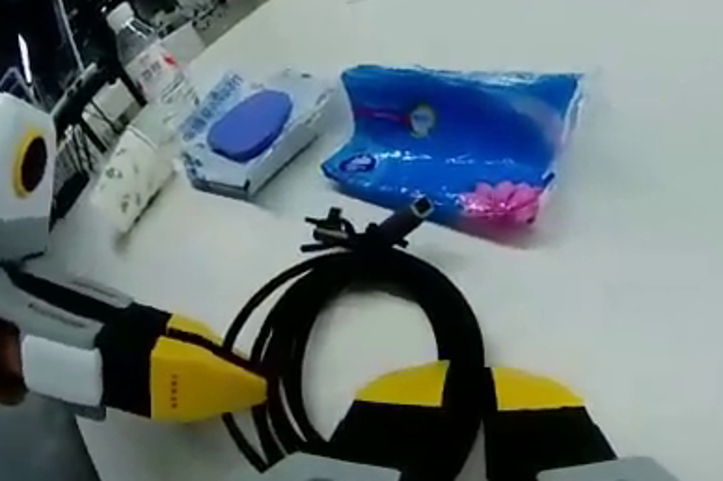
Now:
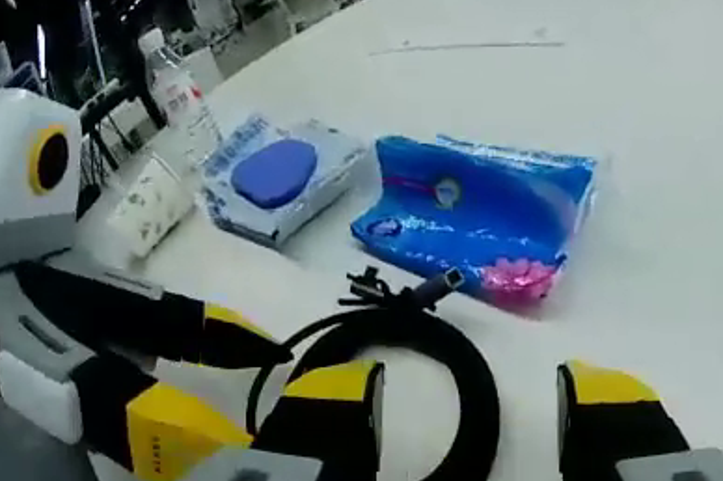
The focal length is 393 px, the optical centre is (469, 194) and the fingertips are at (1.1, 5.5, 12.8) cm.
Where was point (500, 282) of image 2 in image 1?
[481, 208]
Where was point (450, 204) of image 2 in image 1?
[425, 131]
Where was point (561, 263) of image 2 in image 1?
[549, 183]
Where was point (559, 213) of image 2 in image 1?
[544, 128]
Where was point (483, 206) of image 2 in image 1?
[461, 129]
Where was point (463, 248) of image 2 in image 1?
[440, 176]
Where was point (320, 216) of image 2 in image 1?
[293, 161]
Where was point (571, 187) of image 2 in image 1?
[556, 99]
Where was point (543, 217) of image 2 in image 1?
[525, 134]
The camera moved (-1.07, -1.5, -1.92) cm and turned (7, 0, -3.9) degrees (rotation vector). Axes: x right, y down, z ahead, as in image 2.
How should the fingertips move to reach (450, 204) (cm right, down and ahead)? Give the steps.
Same point in image 1: (425, 131)
Lens distortion: small
With the camera's turn undone = (425, 131) rotated by (-7, 0, 3.9) degrees = (428, 177)
Shift in y = 177 - 204 = -27 px
Pixels from centre = 177 - 194 = -17 px
Depth = (focal length * move down - pixels from centre * move ahead) / shift = (393 * (-1.5) - (-17) * (-1.92)) / (-27) = (-589.5 - 32.64) / (-27) = -622.14 / (-27) = 23.0 cm
Right of the camera = (x - centre x) * depth / focal length = (450 - 469) * 23.0 / 393 = -1.1 cm
Down from the camera = (y - centre y) * depth / focal length = (204 - 194) * 23.0 / 393 = 0.6 cm
Offset = (right, down, depth) - fingertips = (-1.1, 0.6, 23.0) - (1.1, 5.5, 12.8) = (-2.2, -4.9, 10.2) cm
Between the fingers? no
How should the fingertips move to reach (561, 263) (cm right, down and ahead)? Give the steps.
Same point in image 1: (549, 183)
Lens distortion: too large to triangulate
Depth ~ 17.2 cm
Right of the camera ~ 4.2 cm
Down from the camera ~ 3.1 cm
Offset = (right, down, depth) - fingertips = (4.2, 3.1, 17.2) - (1.1, 5.5, 12.8) = (3.1, -2.4, 4.4) cm
Between the fingers? no
